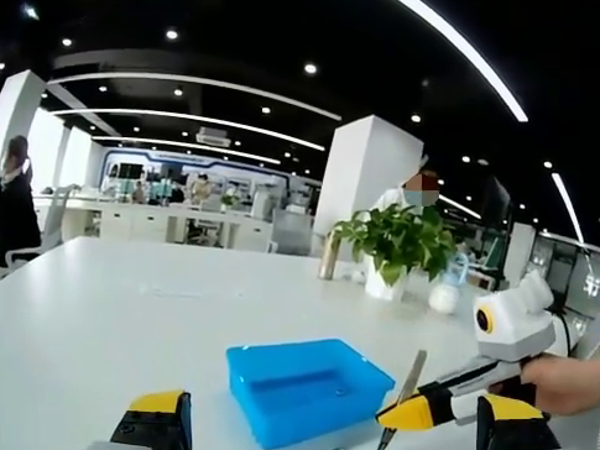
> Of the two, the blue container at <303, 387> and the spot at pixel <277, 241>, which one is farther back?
the spot at pixel <277, 241>
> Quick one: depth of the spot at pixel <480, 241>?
4.3 metres
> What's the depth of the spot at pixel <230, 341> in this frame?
0.4 metres
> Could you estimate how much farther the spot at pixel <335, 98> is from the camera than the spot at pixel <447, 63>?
1.4 metres
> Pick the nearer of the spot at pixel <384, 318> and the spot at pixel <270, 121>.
the spot at pixel <384, 318>
